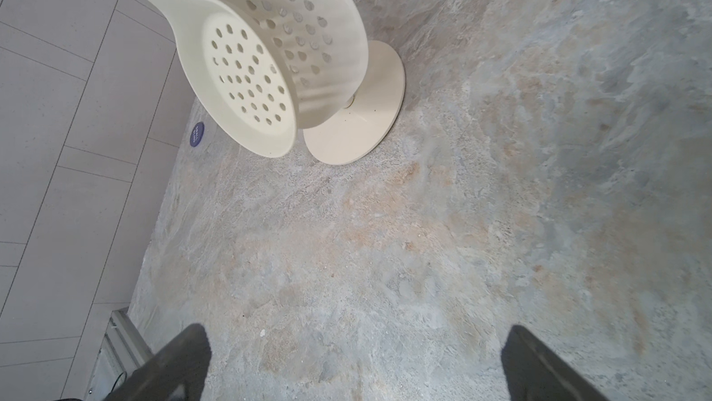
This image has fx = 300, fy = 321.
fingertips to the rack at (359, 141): 9.6 inches
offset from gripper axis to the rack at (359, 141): right by 0.1 inches / down by 1.4 inches
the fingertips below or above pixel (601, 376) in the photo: above
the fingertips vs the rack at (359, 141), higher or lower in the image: lower
